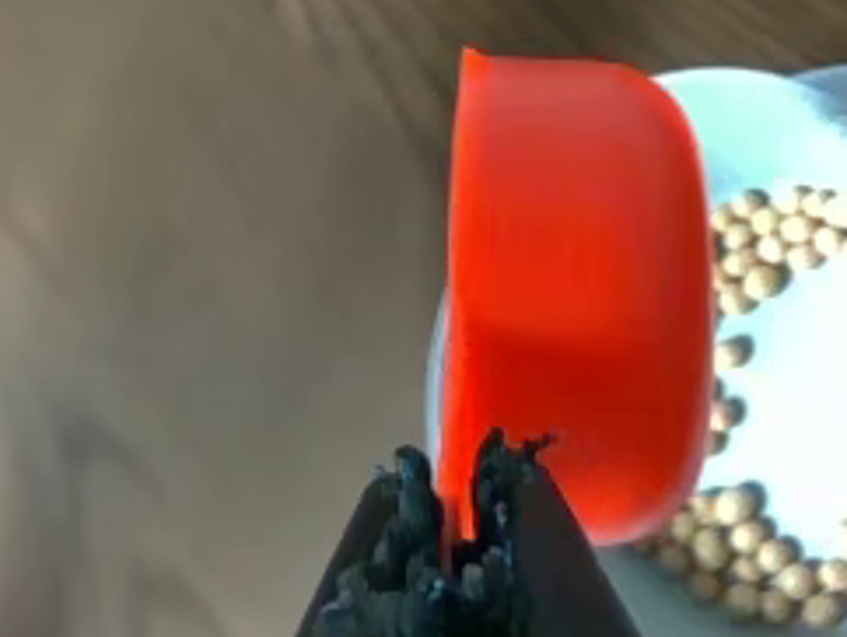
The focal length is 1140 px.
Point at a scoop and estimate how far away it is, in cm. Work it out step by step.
Location: (582, 218)
Opposite edges: (450, 293), (708, 305)
Apparent size = √((708 − 450)² + (305 − 293)²) = 258 px
Actual size ≈ 2.9 cm
Depth = focal length × actual size / apparent size = 1140 × 2.9 / 258 = 12.8 cm
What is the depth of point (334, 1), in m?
0.465
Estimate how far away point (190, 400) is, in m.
0.467
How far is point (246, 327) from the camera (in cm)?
45.1
